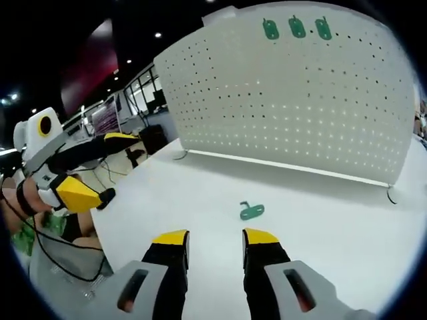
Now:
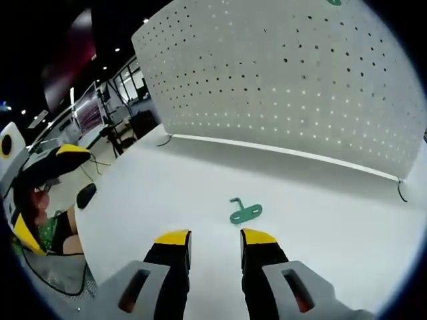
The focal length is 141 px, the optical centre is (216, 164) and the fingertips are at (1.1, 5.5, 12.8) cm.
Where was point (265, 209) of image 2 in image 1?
[267, 210]
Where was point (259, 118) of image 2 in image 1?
[263, 139]
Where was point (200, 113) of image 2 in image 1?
[214, 133]
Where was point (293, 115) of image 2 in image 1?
[291, 137]
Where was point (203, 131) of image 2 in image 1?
[216, 148]
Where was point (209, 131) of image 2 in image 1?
[221, 149]
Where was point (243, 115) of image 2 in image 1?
[250, 137]
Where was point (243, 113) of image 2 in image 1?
[250, 135]
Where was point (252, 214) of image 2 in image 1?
[257, 212]
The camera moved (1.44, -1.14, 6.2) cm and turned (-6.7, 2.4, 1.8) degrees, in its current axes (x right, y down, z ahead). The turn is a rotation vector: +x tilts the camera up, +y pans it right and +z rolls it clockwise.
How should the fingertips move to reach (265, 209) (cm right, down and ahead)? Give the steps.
Match in image 1: (267, 210)
Lens distortion: too large to triangulate
Depth ≈ 18.5 cm
Right of the camera ≈ 7.0 cm
Down from the camera ≈ 6.3 cm
Offset = (right, down, depth) - fingertips = (7.0, 6.3, 18.5) - (1.1, 5.5, 12.8) = (5.9, 0.8, 5.7) cm
If I closed now, would that point be between the fingertips? no
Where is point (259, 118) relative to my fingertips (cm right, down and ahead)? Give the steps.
Match in image 1: (263, 139)
Lens distortion: small
Corrected for the turn = (263, 139) rotated by (6.7, -2.4, -1.8) degrees = (257, 121)
Parallax in y = 121 - 118 = 3 px, too small to triangulate
Depth ≈ 24.6 cm
Right of the camera ≈ 8.2 cm
Down from the camera ≈ -8.8 cm
Offset = (right, down, depth) - fingertips = (8.2, -8.8, 24.6) - (1.1, 5.5, 12.8) = (7.1, -14.3, 11.8) cm
If I closed now, would that point be between the fingertips? no
